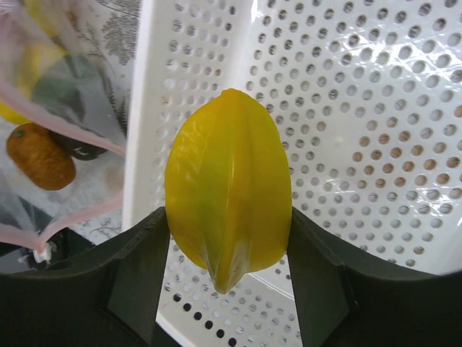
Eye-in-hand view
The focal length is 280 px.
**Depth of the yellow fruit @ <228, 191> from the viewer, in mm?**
Looks like 101 millimeters.

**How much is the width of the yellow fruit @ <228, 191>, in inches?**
I'd estimate 2.3 inches.

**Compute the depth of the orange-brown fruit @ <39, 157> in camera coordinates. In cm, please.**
Roughly 25.5 centimeters from the viewpoint.

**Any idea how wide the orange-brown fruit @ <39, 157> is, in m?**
It's about 0.040 meters across.

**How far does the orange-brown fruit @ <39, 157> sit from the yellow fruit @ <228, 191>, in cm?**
Approximately 23.3 centimeters.

